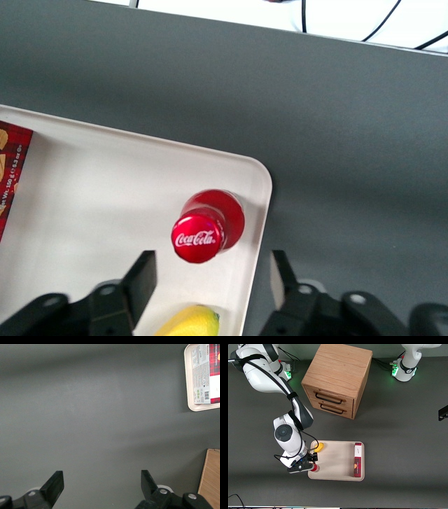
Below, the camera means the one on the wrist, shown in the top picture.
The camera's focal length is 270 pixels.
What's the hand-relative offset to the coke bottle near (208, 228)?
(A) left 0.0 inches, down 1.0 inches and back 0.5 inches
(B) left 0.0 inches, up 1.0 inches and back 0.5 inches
(B)
